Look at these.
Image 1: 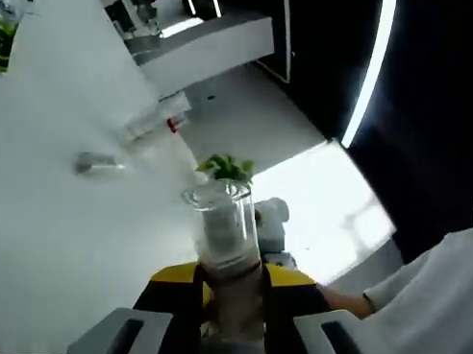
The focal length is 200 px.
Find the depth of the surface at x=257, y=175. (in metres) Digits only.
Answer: 2.81
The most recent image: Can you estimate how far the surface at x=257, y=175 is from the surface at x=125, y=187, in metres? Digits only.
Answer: 2.50
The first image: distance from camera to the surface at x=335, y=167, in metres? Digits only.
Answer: 2.71
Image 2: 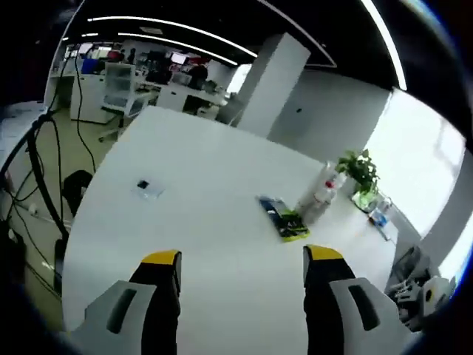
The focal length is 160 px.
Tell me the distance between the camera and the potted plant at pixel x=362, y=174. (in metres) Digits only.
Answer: 0.87
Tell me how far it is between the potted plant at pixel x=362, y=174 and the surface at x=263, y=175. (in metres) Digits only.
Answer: 0.85
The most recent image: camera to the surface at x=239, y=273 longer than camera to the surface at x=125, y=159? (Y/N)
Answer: N
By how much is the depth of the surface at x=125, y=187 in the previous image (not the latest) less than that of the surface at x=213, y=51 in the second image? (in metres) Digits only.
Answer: 3.84
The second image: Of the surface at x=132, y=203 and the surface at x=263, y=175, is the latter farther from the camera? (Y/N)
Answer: Y
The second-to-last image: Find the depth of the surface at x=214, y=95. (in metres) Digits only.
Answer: 3.55
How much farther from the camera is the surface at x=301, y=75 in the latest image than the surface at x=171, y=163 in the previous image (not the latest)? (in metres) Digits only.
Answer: 2.19
